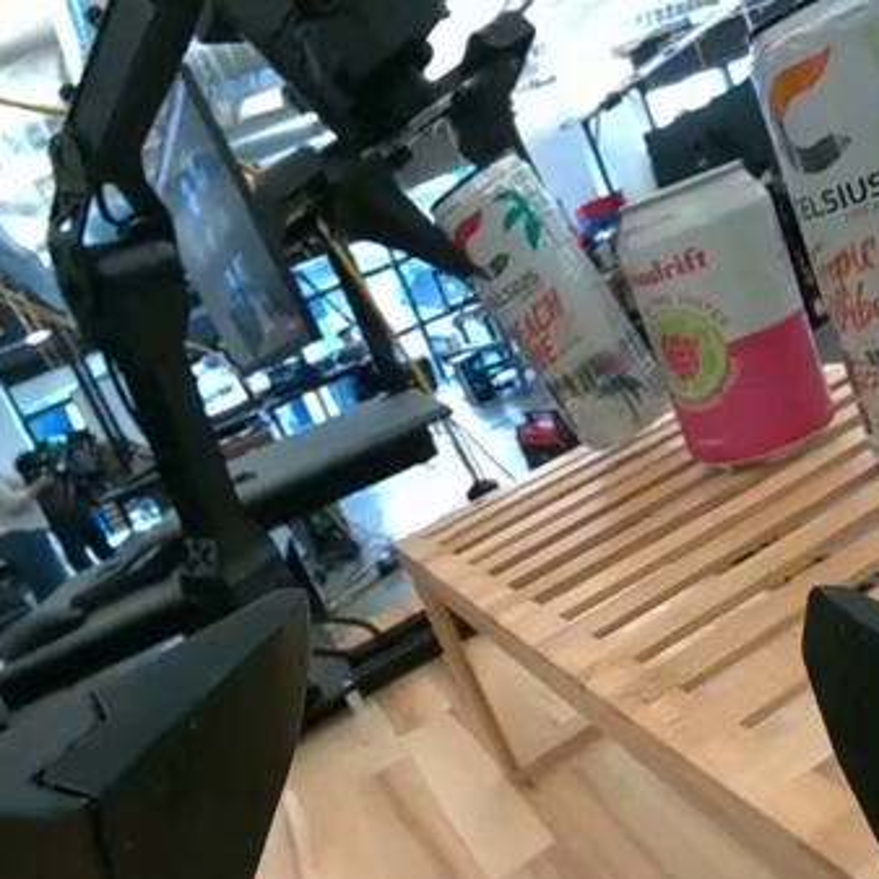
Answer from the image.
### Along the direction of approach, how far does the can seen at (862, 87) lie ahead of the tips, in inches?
6.8 inches.

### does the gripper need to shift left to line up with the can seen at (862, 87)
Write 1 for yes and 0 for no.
0

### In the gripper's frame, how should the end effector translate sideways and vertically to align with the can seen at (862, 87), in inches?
Right 3.9 inches; up 3.0 inches.

